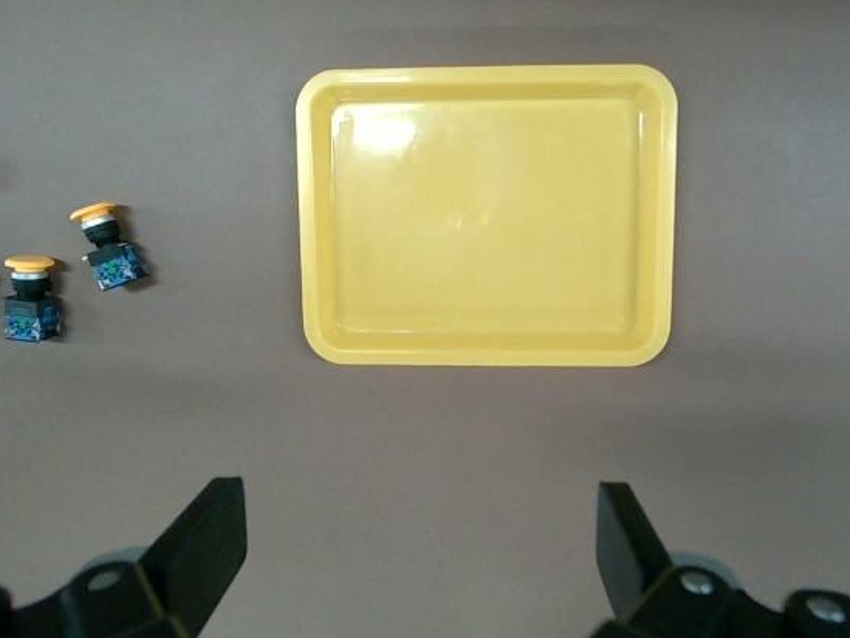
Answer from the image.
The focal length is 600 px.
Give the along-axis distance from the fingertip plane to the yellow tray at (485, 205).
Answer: Around 406 millimetres to go.
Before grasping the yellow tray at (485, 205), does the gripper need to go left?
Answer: no
